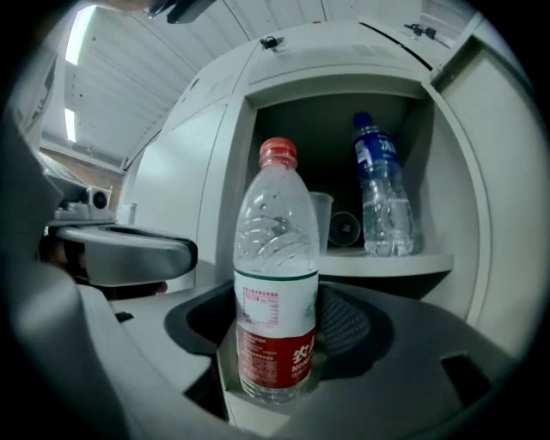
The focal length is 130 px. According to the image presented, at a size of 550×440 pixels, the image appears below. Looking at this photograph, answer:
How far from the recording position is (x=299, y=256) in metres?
0.07

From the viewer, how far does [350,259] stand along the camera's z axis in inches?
4.72

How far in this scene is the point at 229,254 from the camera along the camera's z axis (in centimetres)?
12.6

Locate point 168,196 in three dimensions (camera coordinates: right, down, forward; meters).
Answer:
(-0.158, -0.034, 0.158)

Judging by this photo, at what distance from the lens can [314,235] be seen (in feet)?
0.25

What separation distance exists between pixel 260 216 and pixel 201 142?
0.518 ft

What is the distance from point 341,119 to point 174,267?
12.01 inches

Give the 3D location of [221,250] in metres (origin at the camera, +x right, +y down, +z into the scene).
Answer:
(-0.053, 0.031, 0.120)

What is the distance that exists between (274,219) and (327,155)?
0.953 ft

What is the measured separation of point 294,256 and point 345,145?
291 mm

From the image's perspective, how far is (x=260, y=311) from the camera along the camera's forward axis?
0.208ft

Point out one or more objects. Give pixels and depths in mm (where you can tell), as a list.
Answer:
- clear water bottle (275,284)
- blue-capped bottle (382,192): 131 mm

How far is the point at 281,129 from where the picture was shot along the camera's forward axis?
0.22 meters

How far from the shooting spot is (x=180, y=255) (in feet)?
0.24

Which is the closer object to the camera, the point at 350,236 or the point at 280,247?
the point at 280,247

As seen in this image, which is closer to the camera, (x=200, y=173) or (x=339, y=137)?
(x=200, y=173)

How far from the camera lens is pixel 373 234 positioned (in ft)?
0.45

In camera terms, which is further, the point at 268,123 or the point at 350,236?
the point at 350,236
